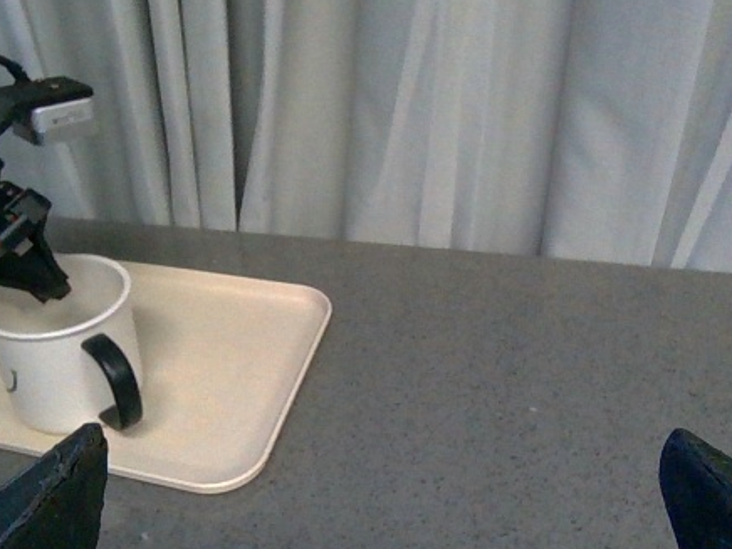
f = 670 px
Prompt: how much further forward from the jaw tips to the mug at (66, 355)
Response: Along where the gripper points, the separation between its tips and the mug at (66, 355) is 25 cm.

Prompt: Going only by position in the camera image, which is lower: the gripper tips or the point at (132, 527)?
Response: In the camera image, the point at (132, 527) appears lower than the gripper tips.

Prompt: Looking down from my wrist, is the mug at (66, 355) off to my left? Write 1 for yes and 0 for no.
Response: 1

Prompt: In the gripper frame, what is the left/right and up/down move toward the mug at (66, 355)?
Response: The sideways and vertical offset from the gripper's axis to the mug at (66, 355) is 17 cm to the left and 16 cm down.

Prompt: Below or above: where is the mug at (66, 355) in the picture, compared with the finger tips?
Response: In the picture, the mug at (66, 355) is above the finger tips.

